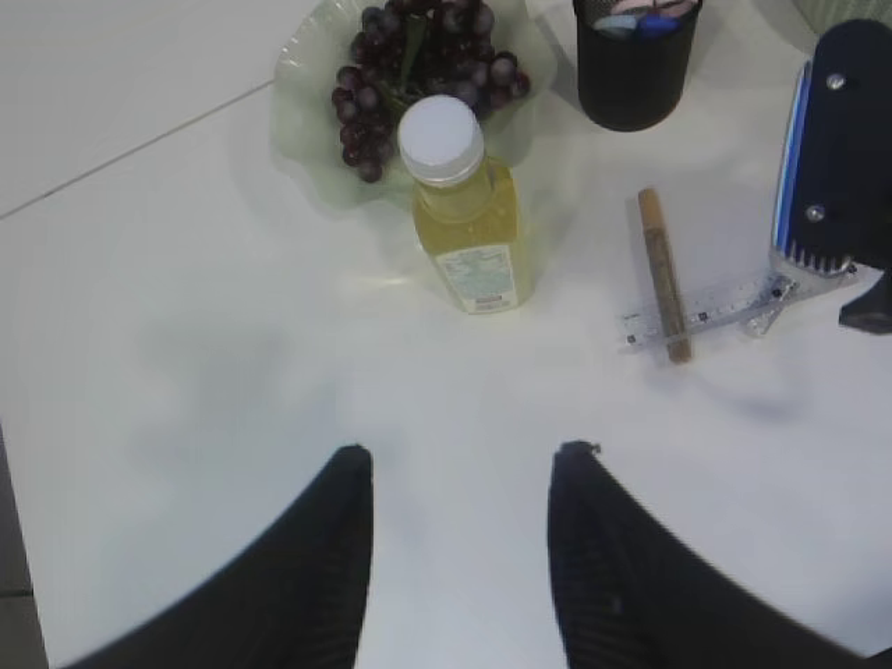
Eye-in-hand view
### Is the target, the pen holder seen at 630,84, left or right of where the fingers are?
To grasp the pen holder seen at 630,84, the jaws have to slide right.

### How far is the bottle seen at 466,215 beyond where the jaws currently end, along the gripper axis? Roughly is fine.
The fingertips would come level with the bottle seen at 466,215 after a forward move of 10 in.

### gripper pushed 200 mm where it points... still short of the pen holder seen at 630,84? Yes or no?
Yes

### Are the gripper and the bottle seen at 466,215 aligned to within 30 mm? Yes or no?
Yes

